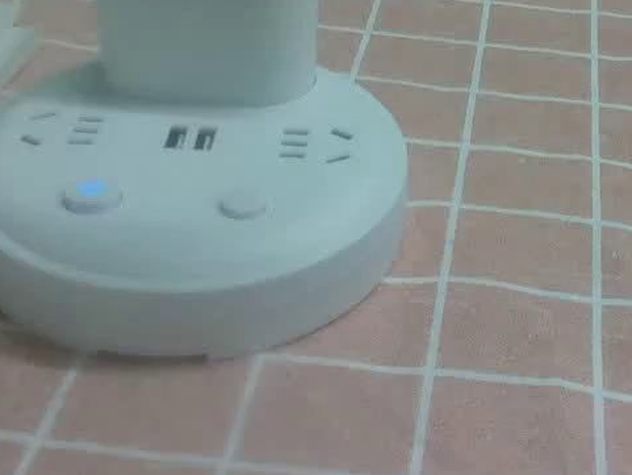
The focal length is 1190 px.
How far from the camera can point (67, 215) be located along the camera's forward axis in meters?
0.344

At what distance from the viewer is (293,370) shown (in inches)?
13.32

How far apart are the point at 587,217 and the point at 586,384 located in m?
0.078

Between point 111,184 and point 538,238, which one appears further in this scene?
point 538,238

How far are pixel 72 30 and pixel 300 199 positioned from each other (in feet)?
0.539

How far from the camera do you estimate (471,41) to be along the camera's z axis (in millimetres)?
480

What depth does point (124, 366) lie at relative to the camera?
1.114 feet

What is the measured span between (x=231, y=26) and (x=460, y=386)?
0.428 feet

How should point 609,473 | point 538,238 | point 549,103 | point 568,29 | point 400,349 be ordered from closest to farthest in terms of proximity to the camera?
point 609,473 < point 400,349 < point 538,238 < point 549,103 < point 568,29

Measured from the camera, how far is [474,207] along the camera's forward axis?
1.305 feet

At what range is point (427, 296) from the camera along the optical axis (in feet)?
1.190

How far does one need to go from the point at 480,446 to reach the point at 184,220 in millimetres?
103

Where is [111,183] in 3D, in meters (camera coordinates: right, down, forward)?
(-0.059, -0.016, 0.356)

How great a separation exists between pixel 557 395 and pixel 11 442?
0.473ft

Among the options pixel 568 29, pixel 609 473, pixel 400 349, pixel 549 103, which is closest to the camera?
pixel 609 473

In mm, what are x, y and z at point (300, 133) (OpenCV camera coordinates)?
(-5, -33, 380)

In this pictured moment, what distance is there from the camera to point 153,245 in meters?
0.335

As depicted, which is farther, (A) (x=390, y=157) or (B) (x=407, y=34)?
(B) (x=407, y=34)

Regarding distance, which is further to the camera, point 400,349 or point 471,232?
point 471,232

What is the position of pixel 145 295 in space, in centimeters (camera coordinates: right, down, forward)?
(-4.5, 1.5, 32.8)

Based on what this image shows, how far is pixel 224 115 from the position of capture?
1.268 ft

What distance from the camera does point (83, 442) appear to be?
0.318 metres

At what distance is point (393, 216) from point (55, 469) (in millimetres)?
118
